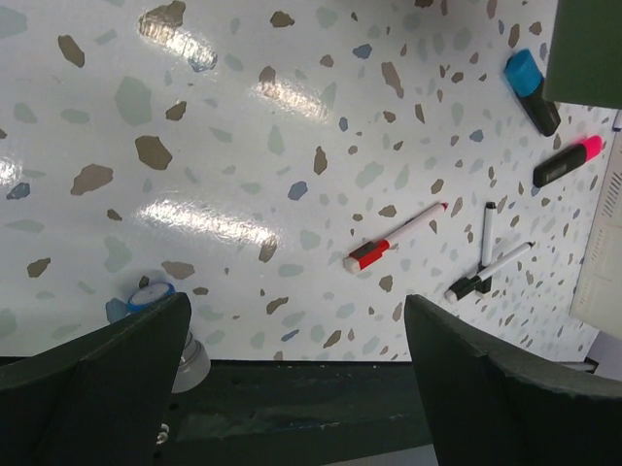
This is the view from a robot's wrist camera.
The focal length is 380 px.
If something were placed exactly halfway between the blue-capped black marker near x=523, y=75 and the red marker near x=362, y=257, would it appear to the right of the blue-capped black marker near x=523, y=75? -> no
If a banner gradually covered the image from the top down, which of the blue-capped black marker near x=523, y=75 or the red marker near x=362, y=257 would be hidden first? -> the blue-capped black marker
Sorting the image centre and the blue-capped black marker near x=523, y=75 by x descending, which comes first, the centre or the object? -> the object
